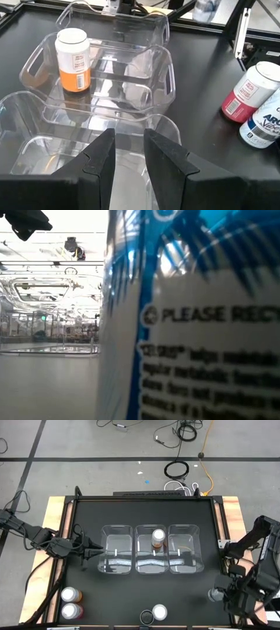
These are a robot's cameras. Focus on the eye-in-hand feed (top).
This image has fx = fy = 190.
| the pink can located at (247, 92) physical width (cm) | 5.8 |
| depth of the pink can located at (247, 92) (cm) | 35.8 |
